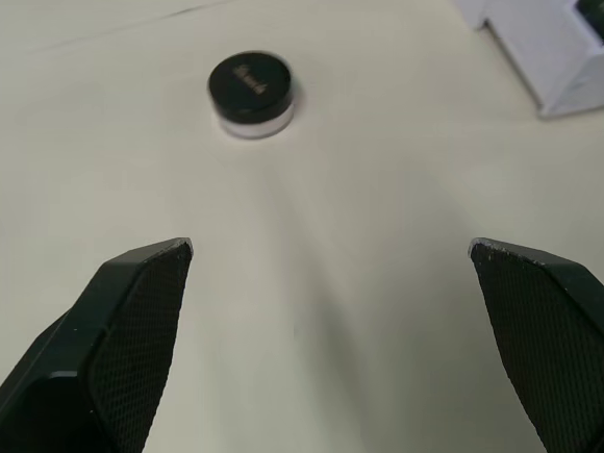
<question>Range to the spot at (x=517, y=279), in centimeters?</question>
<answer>8.2 cm</answer>
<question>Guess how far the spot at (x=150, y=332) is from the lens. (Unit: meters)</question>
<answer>0.073 m</answer>
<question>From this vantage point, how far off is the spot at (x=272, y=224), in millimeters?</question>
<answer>242 mm</answer>
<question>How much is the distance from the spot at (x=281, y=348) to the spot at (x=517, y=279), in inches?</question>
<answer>5.7 in</answer>
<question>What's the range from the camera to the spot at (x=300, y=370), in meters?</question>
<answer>0.203 m</answer>
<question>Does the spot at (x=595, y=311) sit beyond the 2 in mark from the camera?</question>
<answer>yes</answer>
